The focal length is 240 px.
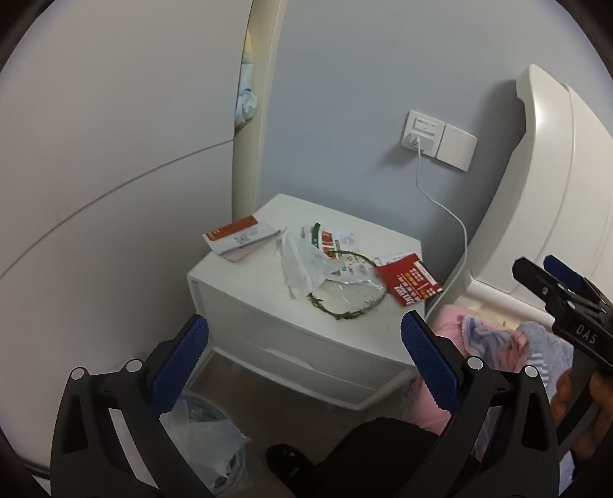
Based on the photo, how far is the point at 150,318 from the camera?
16.81 inches

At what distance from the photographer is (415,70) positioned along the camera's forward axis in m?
0.358

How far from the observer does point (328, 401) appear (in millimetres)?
447

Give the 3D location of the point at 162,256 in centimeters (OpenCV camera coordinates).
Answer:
(-29.5, 1.4, 42.5)

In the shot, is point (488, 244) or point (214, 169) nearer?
point (488, 244)

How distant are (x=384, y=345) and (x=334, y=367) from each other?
0.105 m

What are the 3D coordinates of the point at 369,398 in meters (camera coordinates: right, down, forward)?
(0.126, 0.295, 0.392)

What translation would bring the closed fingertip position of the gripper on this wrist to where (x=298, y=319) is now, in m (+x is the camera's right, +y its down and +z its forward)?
(-0.010, 0.061, 0.185)

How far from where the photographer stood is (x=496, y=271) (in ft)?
1.179

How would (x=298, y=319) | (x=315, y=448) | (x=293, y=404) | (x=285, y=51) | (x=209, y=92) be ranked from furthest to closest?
(x=293, y=404) > (x=315, y=448) > (x=285, y=51) > (x=209, y=92) > (x=298, y=319)

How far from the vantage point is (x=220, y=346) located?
0.487 m

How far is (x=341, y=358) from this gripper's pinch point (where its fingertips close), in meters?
0.240

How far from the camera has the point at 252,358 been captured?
1.498 ft

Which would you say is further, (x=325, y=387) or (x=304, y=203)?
(x=304, y=203)

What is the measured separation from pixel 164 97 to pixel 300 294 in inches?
15.45

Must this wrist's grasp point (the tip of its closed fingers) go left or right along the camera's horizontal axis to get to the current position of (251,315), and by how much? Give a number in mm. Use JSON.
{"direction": "left", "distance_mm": 82}

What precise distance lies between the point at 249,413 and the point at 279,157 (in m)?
0.766

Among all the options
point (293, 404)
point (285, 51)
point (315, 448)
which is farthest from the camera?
point (293, 404)

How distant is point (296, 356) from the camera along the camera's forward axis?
377 mm

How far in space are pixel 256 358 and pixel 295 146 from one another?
500mm

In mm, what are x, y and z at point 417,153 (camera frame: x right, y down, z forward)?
(250, -217, 463)

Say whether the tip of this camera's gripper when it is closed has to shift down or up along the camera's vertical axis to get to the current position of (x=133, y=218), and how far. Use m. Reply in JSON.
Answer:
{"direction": "up", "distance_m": 0.087}

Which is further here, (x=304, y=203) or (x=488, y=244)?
(x=304, y=203)

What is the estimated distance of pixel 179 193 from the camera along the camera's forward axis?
1.361 feet

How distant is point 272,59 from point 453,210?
0.571 metres

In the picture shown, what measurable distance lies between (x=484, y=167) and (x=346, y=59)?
39.8cm

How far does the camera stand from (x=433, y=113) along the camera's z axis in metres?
0.398
